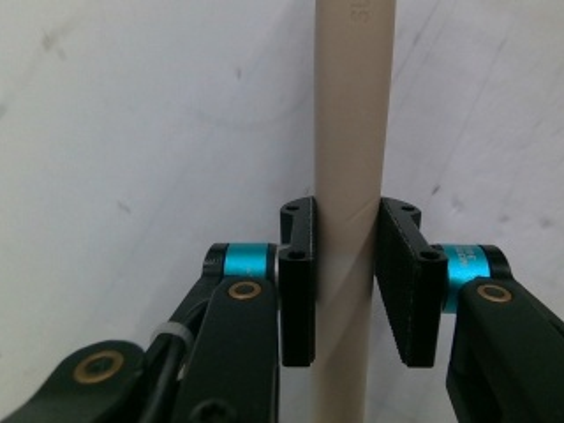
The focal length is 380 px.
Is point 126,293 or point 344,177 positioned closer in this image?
point 344,177

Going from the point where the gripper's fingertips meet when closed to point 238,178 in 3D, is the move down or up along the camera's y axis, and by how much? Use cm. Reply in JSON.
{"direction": "up", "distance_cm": 1.8}

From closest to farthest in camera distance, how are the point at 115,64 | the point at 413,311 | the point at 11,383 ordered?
the point at 413,311 < the point at 11,383 < the point at 115,64

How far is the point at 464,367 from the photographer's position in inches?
2.69

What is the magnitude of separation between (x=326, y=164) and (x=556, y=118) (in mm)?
102

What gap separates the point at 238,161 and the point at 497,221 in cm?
9.1

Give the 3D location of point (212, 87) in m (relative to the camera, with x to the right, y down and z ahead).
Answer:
(-0.026, -0.047, 0.145)

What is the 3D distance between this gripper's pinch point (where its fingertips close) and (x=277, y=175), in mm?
35

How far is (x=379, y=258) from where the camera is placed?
92 millimetres

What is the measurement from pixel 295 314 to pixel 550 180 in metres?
0.11

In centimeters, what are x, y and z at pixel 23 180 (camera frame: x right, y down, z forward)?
(-9.1, -1.1, 14.0)

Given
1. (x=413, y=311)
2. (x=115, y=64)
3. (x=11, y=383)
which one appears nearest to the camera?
(x=413, y=311)

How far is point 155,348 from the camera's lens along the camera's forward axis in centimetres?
6.2

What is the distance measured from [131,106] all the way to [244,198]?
57 millimetres

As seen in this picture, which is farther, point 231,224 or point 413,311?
point 231,224

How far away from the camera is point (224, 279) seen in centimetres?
7.3

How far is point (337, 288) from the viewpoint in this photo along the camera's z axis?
0.09 meters

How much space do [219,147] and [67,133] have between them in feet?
0.18

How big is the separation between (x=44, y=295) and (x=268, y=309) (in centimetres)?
9.9

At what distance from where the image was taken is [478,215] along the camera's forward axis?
124mm

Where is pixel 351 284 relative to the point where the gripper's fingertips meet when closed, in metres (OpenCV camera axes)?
(-0.002, 0.011, -0.021)

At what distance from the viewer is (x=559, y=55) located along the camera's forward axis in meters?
0.14

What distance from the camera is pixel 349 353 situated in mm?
93

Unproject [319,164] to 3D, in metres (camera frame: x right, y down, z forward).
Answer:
(0.009, -0.011, 0.089)

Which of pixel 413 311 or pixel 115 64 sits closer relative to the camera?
pixel 413 311

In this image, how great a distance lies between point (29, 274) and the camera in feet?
0.43

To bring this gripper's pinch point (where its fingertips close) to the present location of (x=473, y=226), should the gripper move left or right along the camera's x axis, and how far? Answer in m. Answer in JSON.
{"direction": "right", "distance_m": 0.045}
